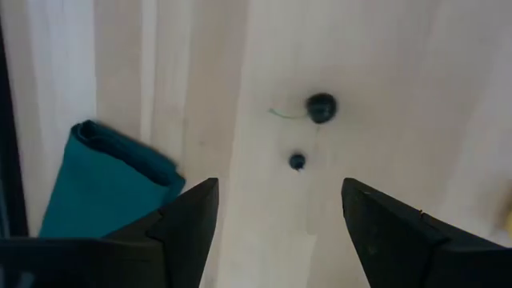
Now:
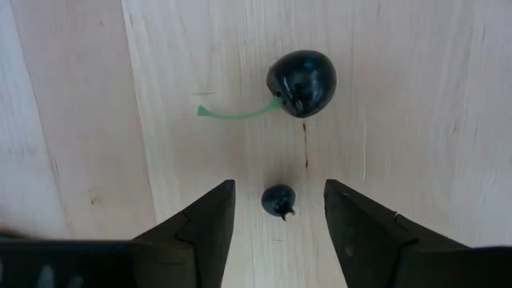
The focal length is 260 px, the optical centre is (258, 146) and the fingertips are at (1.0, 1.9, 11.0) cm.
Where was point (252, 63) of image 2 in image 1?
[300, 91]
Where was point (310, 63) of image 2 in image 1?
[326, 100]
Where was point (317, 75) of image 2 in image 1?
[328, 106]
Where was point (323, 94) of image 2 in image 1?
[329, 115]
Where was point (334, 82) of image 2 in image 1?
[336, 110]
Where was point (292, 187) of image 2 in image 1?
[305, 157]
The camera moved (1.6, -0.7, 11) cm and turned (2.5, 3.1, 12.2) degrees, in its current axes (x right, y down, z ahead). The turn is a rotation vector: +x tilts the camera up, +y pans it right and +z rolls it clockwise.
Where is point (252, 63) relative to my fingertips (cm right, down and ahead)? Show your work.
In image 1: (300, 91)
Lens distortion: small
Corrected for the turn = (300, 91) rotated by (-2.5, -3.1, -12.2) degrees = (274, 97)
Shift in y = 97 - 63 = 34 px
Pixels from centre = 97 - 146 = -49 px
Depth = (focal length × move down - pixels from centre × move ahead) / shift = (260 × (-0.7) - (-49) × 11) / 34 = (-182 - (-539)) / 34 = 357 / 34 = 10.5 cm
Right of the camera = (x - centre x) × depth / focal length = (252 - 258) × 10.5 / 260 = -0.2 cm
Down from the camera = (y - centre y) × depth / focal length = (63 - 146) × 10.5 / 260 = -3.4 cm
Offset = (right, down, depth) - fingertips = (-0.2, -3.4, 10.5) - (1.0, 1.9, 11.0) = (-1.2, -5.3, -0.5) cm
If I closed now, would that point be between the fingertips? no
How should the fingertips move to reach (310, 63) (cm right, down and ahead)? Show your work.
In image 1: (326, 100)
Lens distortion: small
Corrected for the turn = (326, 100) rotated by (-2.5, -3.1, -12.2) degrees = (301, 100)
Shift in y = 100 - 63 = 37 px
Pixels from centre = 100 - 146 = -46 px
Depth = (focal length × move down - pixels from centre × move ahead) / shift = (260 × (-0.7) - (-46) × 11) / 37 = (-182 - (-506)) / 37 = 324 / 37 = 8.8 cm
Right of the camera = (x - centre x) × depth / focal length = (310 - 258) × 8.8 / 260 = 1.8 cm
Down from the camera = (y - centre y) × depth / focal length = (63 - 146) × 8.8 / 260 = -2.8 cm
Offset = (right, down, depth) - fingertips = (1.8, -2.8, 8.8) - (1.0, 1.9, 11.0) = (0.8, -4.7, -2.2) cm
If I closed now, would that point be between the fingertips? no
